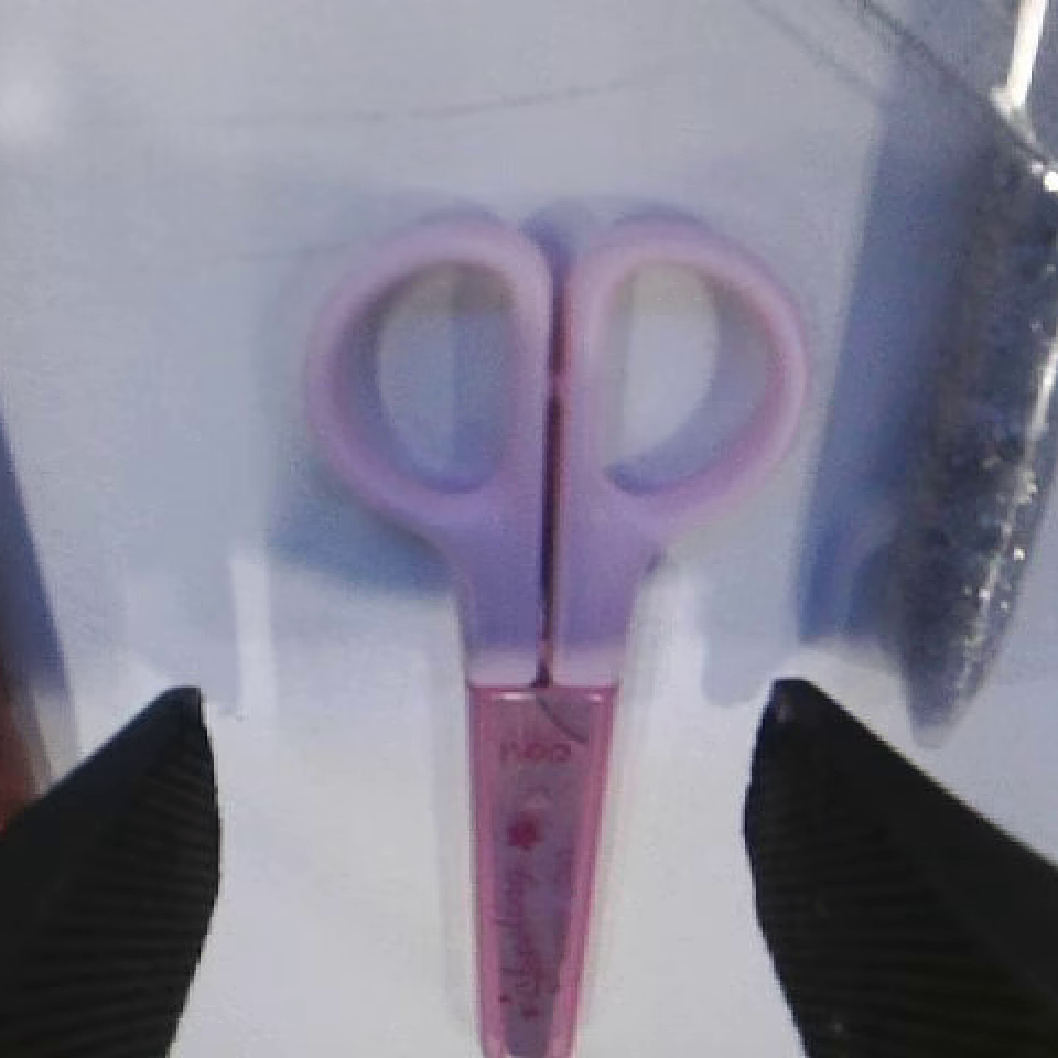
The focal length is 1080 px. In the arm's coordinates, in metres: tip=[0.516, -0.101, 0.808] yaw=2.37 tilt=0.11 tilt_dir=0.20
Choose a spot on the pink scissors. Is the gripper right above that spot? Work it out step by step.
Pink scissors: at (549, 545)
Going straight down, the gripper lands at: (479, 671)
Gap right in the picture: about 0.007 m
Gap up in the picture: about 0.015 m
Picture right, in the arm's axes = (cos(yaw), sin(yaw)) = (cos(2.37), sin(2.37)) = (-0.717, 0.697)
Picture up, in the arm's axes = (-sin(yaw), cos(yaw)) = (-0.697, -0.717)
Move = gap right * picture right + gap up * picture up = 0.007 * (-0.717, 0.697) + 0.015 * (-0.697, -0.717) = (-0.015, -0.006) m
Target = tip + move = (0.516, -0.101) + (-0.015, -0.006) = (0.501, -0.107) m
Length of the move = sqrt((-0.015)^2 + (-0.006)^2) = 0.016 m
Lined up (within 0.02 m)? 0.016 < 0.02, so yes
